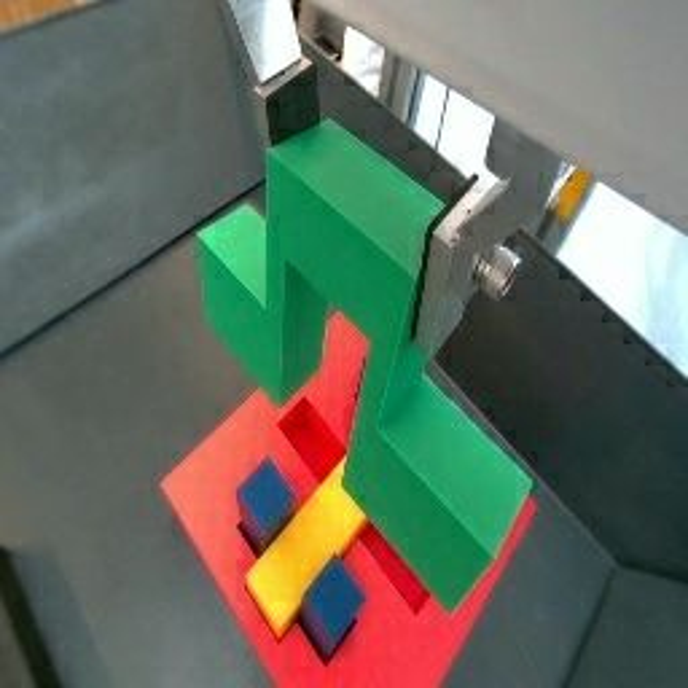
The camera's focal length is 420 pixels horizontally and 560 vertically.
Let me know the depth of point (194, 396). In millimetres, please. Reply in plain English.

Around 438 millimetres.

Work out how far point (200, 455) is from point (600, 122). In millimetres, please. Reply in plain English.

My estimate is 347 millimetres.

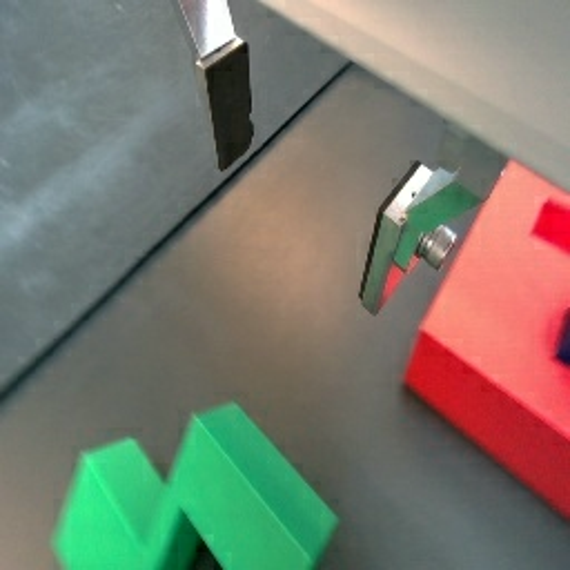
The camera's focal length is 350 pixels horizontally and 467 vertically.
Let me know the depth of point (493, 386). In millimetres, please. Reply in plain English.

Around 188 millimetres.

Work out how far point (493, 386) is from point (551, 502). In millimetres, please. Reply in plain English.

My estimate is 69 millimetres.

